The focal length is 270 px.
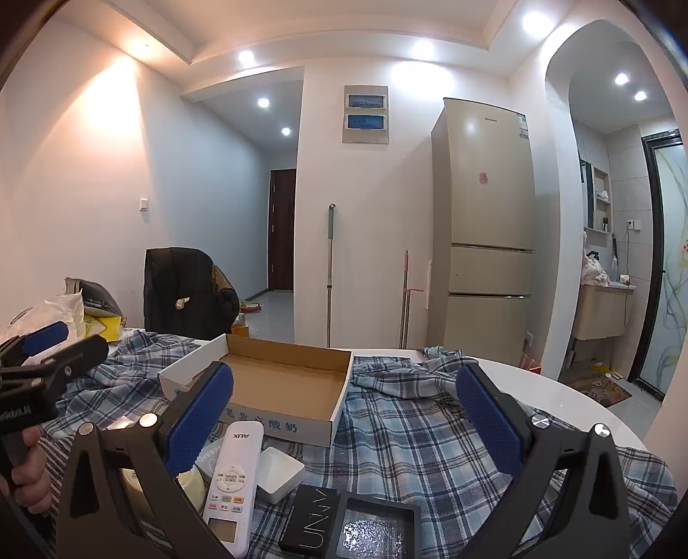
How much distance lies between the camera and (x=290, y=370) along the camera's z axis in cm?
41.4

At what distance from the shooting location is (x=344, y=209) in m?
1.734

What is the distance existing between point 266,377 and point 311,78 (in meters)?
2.146

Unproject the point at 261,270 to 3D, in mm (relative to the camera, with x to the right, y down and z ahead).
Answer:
(-1388, -287, 4350)

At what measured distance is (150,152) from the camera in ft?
5.087

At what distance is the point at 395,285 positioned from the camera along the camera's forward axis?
69.43 inches

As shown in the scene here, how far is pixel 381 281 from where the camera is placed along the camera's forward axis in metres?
1.771

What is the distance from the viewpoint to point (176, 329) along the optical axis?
1368 millimetres

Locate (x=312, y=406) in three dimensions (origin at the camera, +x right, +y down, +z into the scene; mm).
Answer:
(-41, 159, 325)

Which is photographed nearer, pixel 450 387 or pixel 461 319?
pixel 450 387

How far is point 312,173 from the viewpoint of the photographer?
5.629 ft

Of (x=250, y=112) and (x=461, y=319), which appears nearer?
(x=461, y=319)

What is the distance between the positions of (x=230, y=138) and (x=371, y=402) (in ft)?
11.808

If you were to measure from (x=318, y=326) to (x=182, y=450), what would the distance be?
1.822 metres

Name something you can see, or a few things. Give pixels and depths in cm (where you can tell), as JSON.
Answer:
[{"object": "plaid cloth", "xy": [413, 434], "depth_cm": 27.6}, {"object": "black box", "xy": [312, 525]}, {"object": "table", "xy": [576, 400]}]

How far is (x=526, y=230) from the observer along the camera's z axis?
114.7 centimetres

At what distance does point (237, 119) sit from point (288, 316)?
2.618 m

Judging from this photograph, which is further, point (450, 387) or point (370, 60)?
point (370, 60)
